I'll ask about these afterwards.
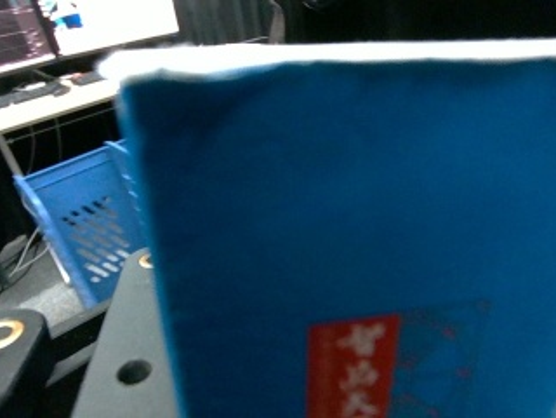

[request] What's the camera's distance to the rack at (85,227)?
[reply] Around 0.36 m.
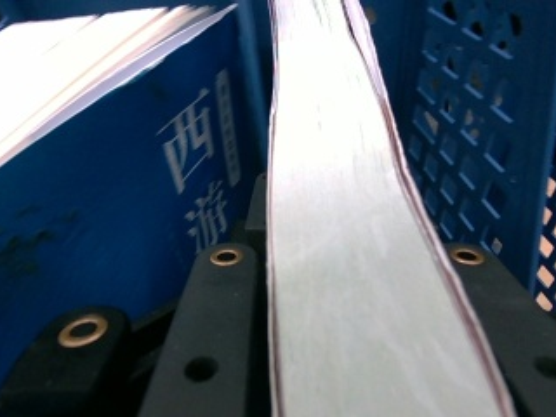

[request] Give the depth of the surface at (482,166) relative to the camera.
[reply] The depth is 0.14 m.
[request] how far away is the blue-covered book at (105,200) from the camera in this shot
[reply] Close to 0.08 m.
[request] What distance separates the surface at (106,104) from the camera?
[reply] 0.08 m or so.
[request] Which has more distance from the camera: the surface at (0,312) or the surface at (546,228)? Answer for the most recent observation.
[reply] The surface at (546,228) is further away.
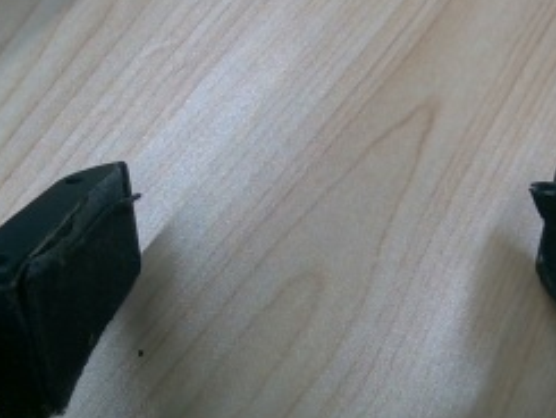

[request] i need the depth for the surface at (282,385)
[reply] Approximately 0.09 m.
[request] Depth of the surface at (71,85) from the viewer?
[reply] Depth: 0.12 m.
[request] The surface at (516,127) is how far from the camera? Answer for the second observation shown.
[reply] Close to 0.12 m.
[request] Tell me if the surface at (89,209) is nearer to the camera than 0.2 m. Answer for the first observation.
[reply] nope
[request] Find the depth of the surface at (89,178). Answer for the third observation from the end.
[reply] 0.36 m.
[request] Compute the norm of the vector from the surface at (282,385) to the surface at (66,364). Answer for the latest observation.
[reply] Straight line: 0.04 m.
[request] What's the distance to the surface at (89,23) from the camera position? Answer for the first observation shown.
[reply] 1.71 m from the camera.
